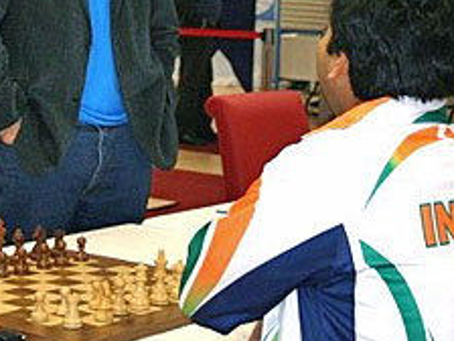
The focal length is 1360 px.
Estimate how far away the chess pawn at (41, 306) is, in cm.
190.0
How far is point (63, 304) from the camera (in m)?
1.91
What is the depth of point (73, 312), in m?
1.86
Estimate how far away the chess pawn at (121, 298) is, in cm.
196.8
